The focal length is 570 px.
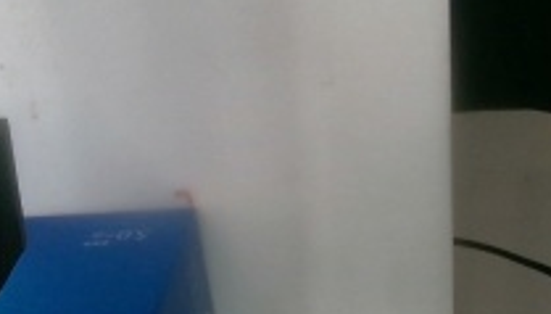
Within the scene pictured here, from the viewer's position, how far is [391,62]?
29.0cm

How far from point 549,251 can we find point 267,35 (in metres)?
1.007

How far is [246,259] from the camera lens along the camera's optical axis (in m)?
0.337

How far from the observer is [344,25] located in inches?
11.17

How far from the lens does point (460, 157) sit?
3.434 feet

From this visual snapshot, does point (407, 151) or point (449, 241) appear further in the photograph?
point (449, 241)

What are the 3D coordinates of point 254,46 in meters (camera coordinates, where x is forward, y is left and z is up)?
(0.289, 0.011, 0.057)

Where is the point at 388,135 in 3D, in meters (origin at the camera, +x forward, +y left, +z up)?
(0.306, -0.059, 0.011)

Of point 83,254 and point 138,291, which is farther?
point 83,254

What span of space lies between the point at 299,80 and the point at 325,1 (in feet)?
0.138

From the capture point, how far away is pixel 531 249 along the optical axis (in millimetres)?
1114

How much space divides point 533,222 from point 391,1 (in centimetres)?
93.6

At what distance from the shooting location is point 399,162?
0.311 m

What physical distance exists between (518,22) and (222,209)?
25.6 cm

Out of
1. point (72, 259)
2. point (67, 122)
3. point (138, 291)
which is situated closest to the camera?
point (138, 291)

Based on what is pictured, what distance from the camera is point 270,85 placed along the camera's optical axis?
297 mm

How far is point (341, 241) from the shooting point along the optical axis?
330 mm

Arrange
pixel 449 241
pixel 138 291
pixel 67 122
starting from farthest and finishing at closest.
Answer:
pixel 449 241 → pixel 67 122 → pixel 138 291

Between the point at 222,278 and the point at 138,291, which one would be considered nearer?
the point at 138,291

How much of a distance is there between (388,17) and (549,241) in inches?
38.20

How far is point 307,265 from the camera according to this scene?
0.337 metres

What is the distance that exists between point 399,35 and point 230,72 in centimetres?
8.7

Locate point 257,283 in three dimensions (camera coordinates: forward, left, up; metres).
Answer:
(0.343, 0.011, -0.074)
